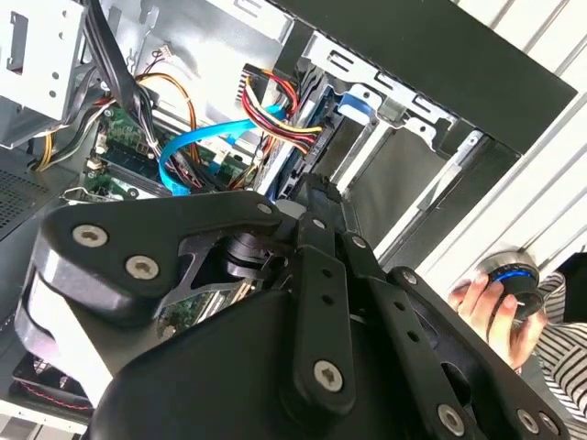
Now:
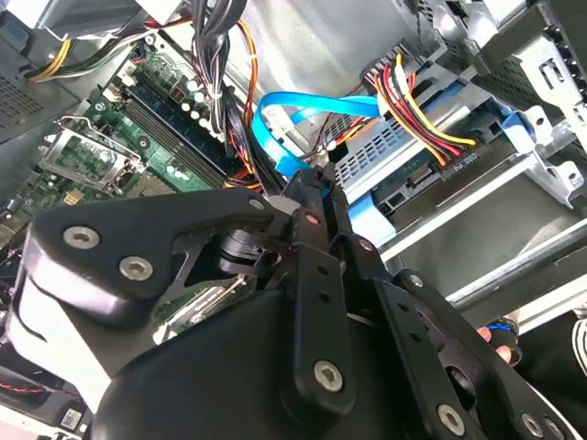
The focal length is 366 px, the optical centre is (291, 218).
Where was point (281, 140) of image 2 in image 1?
[237, 159]
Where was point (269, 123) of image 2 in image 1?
[210, 150]
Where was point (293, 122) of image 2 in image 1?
[230, 144]
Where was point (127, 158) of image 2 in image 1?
hidden
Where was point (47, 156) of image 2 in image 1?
hidden
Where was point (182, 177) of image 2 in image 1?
hidden
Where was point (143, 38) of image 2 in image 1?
[102, 113]
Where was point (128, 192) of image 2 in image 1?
hidden
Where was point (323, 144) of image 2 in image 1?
[256, 155]
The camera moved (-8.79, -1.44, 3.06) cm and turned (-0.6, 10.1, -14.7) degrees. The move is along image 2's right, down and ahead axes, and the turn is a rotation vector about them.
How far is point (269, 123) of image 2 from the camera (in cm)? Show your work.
Match in image 1: (210, 150)
Lens distortion: small
With the camera's turn undone = (210, 150) rotated by (0.6, -10.1, 14.7) degrees = (161, 114)
Shift in x = 161 - 269 = -108 px
Pixels from centre = 161 - 291 = -130 px
Depth = (focal length × move right - pixels from centre × move ahead) / shift = (366 × (-8.79) - (-130) × 3.06) / (-108) = (-3217.14 - (-397.8)) / (-108) = -2819.34 / (-108) = 26.1 cm
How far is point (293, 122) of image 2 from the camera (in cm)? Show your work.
Match in image 1: (230, 144)
Lens distortion: small
With the camera's turn undone = (230, 144) rotated by (0.6, -10.1, 14.7) degrees = (184, 115)
Shift in x = 184 - 293 = -109 px
Pixels from centre = 184 - 291 = -107 px
Depth = (focal length × move right - pixels from centre × move ahead) / shift = (366 × (-8.79) - (-107) × 3.06) / (-109) = (-3217.14 - (-327.42)) / (-109) = -2889.72 / (-109) = 26.5 cm
